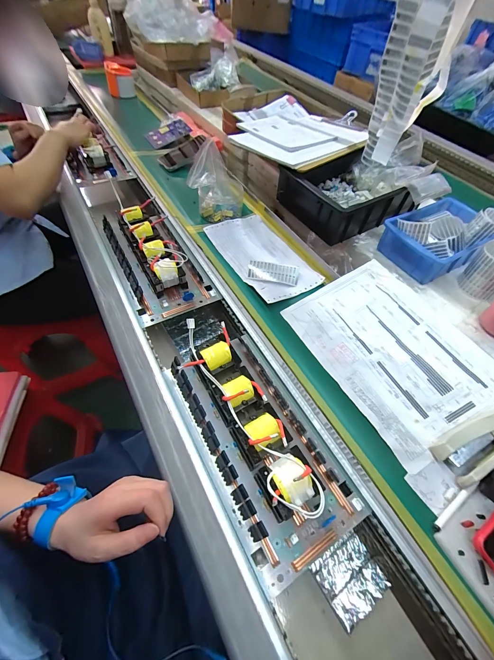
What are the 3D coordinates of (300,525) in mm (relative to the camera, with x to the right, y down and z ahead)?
(61, 220, 309)

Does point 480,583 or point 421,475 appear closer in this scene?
point 480,583

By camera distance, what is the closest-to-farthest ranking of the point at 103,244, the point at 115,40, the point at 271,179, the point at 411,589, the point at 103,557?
the point at 103,557
the point at 411,589
the point at 103,244
the point at 271,179
the point at 115,40

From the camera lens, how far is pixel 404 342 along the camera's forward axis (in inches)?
16.76

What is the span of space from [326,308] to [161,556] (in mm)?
447

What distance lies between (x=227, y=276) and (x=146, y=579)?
18.65 inches

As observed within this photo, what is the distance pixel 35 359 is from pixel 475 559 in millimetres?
1547

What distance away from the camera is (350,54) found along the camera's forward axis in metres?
1.76

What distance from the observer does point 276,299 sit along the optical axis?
1.584 ft

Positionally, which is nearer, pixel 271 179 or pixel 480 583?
pixel 480 583

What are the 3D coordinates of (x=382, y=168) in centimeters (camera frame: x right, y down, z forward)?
(30.0, -35.7, 60.9)

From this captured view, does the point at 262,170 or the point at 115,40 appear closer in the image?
the point at 262,170

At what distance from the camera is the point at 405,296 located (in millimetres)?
460

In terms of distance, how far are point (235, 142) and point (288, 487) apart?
2.327ft

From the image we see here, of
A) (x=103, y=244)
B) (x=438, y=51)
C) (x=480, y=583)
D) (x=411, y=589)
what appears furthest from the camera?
(x=103, y=244)

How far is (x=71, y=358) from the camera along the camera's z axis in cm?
129.8

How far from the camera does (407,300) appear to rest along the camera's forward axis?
45.5 centimetres

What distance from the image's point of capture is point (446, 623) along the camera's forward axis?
0.28 m

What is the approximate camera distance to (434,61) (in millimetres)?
370

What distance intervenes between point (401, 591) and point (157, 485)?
1.125ft

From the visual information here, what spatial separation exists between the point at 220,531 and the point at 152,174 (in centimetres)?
82.4

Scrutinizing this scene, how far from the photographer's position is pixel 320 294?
482 mm

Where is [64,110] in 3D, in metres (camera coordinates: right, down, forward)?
(-0.750, -0.901, 1.130)
